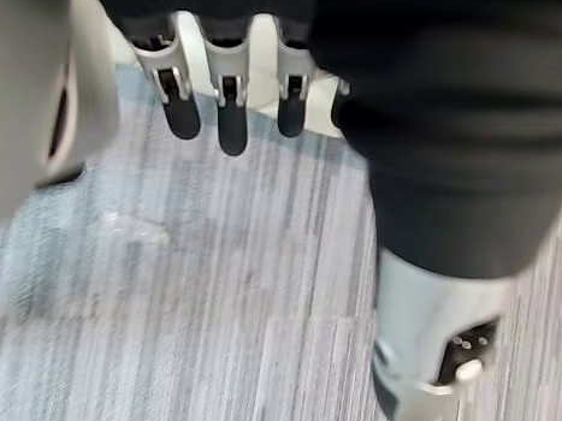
### The surface at (59, 221): more than 200 mm from the lens or not?
Yep

### how far away is the surface at (95, 142) from the camera in this shot
About 167 mm

### Of the surface at (206, 184) and the surface at (242, 25), which is a longer way from the camera?
The surface at (206, 184)

### Distance of the surface at (95, 142) relative to the surface at (59, 221)?
About 435 mm

